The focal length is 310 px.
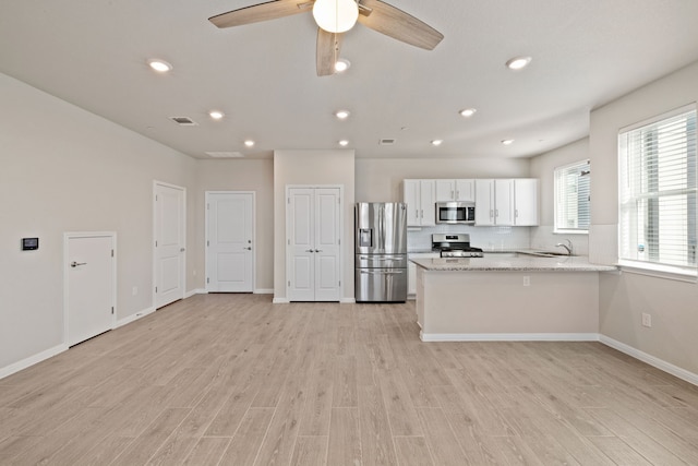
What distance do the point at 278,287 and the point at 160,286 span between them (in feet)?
6.15

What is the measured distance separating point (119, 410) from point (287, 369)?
1252mm

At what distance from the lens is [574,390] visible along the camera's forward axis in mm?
2506

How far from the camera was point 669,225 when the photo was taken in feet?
9.65

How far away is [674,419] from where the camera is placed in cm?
211

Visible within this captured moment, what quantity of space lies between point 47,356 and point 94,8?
3.22 metres

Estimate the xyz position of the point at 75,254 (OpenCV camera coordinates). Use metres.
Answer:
(-3.05, 0.24, 3.51)

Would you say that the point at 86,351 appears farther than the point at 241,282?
No

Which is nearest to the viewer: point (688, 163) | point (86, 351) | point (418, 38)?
point (418, 38)

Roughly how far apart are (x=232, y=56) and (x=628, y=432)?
3803mm

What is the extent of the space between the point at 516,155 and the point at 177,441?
6.42 meters

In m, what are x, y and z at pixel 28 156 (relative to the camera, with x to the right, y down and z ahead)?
(-3.07, -0.73, 3.01)

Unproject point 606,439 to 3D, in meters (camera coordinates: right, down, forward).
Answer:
(1.58, 1.26, 1.93)

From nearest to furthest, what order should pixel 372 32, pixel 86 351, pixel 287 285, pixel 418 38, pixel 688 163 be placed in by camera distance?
pixel 418 38 → pixel 372 32 → pixel 688 163 → pixel 86 351 → pixel 287 285

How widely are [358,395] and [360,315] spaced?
2.24m

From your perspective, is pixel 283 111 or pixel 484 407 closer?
pixel 484 407

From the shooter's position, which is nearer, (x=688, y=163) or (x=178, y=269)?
(x=688, y=163)

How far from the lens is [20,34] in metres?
2.19

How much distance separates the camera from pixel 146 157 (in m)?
4.75

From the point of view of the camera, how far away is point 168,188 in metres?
5.34

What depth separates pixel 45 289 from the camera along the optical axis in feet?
10.3

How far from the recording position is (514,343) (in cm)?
356

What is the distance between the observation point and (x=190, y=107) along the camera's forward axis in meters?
3.53
